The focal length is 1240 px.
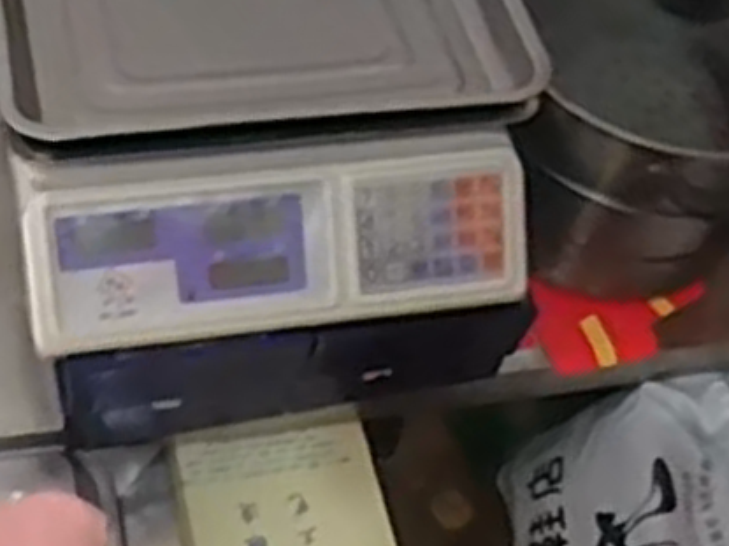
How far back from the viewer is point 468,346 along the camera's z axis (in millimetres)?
936

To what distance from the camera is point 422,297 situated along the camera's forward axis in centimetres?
84.6

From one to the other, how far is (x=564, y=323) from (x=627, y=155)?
18.9 cm

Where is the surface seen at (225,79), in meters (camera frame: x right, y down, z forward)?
(-0.093, -0.128, 0.831)

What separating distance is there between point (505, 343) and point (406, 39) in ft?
0.765

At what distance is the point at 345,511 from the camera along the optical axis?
975mm

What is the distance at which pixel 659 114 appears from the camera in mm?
1014

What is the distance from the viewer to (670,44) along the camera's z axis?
102.4 cm

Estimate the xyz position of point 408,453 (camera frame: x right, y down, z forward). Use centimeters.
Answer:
(4.5, 18.8, 129.5)

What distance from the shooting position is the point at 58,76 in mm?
785

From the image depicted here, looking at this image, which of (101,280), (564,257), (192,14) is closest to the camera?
(101,280)

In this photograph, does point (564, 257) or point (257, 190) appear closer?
point (257, 190)

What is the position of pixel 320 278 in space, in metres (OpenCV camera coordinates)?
(-0.029, 0.004, 0.825)

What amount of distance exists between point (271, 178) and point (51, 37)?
0.558ft

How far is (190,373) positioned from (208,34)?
23.2 centimetres

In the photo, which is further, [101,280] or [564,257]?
[564,257]

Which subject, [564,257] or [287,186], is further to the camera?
[564,257]

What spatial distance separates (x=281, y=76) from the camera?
0.844m

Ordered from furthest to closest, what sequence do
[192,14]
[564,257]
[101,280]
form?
[564,257] > [192,14] > [101,280]

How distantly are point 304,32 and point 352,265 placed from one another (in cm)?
17.3

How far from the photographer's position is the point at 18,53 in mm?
771

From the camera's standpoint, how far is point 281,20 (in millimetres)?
878

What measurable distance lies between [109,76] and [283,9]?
0.148 meters
